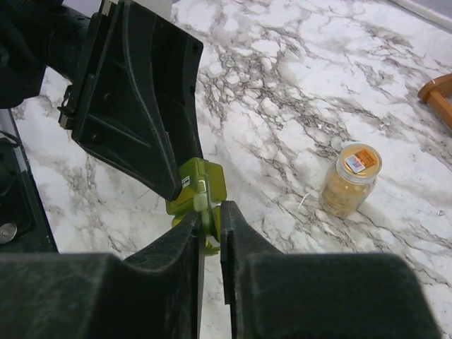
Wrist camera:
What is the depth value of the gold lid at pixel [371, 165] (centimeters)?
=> 26.3 cm.
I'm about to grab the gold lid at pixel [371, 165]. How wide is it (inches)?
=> 1.5 in.
